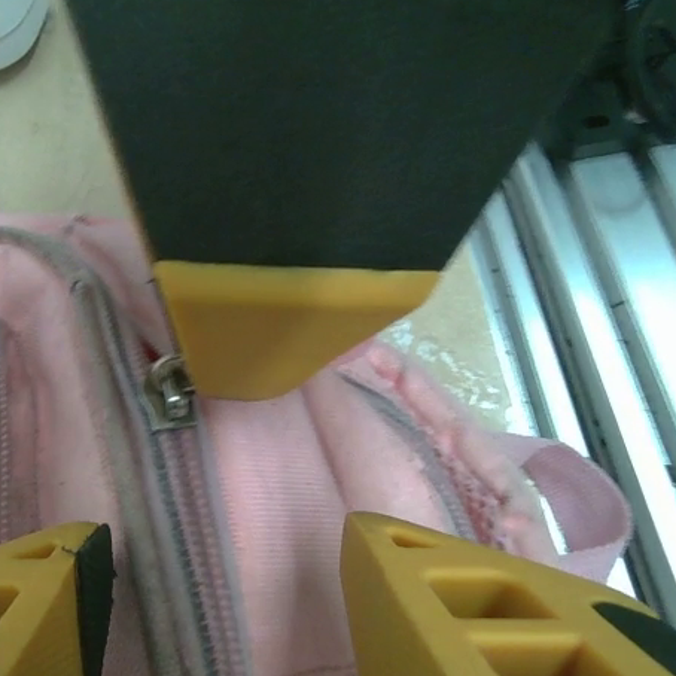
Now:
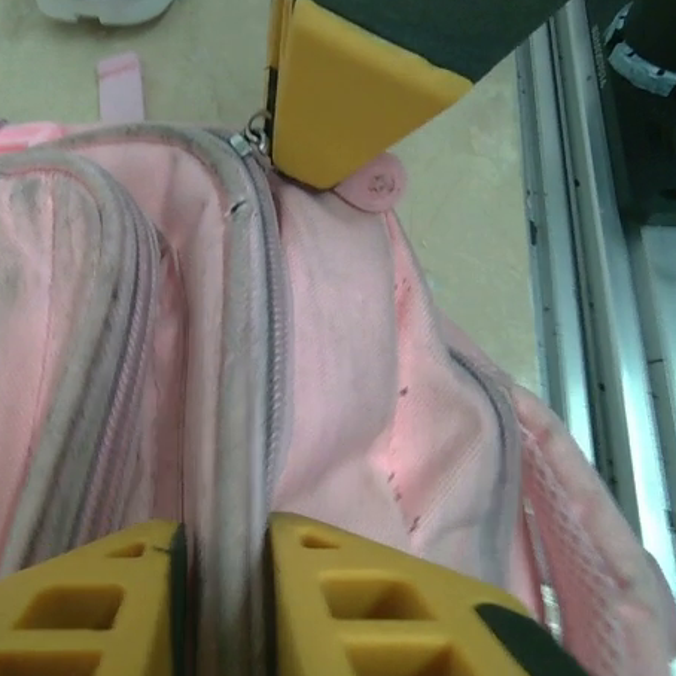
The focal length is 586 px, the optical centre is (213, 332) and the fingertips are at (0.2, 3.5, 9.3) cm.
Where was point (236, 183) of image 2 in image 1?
[69, 267]
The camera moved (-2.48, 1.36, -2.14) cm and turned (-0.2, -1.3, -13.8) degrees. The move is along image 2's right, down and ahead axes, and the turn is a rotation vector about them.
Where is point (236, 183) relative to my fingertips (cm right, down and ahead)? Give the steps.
Match in image 1: (69, 267)
Lens distortion: small
Corrected for the turn = (69, 267) rotated by (0.2, 1.3, 13.8) degrees = (103, 235)
Disparity in x = 103 - 236 = -133 px
Pixels from centre = 103 - 213 = -110 px
Depth = (focal length × move right - pixels from centre × move ahead) / disparity = (586 × (-2.48) - (-110) × (-2.14)) / (-133) = (-1453.28 - 235.4) / (-133) = -1688.68 / (-133) = 12.7 cm
Right of the camera = (x - centre x) × depth / focal length = (236 - 213) × 12.7 / 586 = 0.5 cm
Down from the camera = (y - centre y) × depth / focal length = (183 - 332) × 12.7 / 586 = -3.2 cm
From the fingertips = (right, down, depth) - fingertips = (0.5, -3.2, 12.7) - (0.2, 3.5, 9.3) = (0.3, -6.7, 3.4) cm
Between the fingers? no
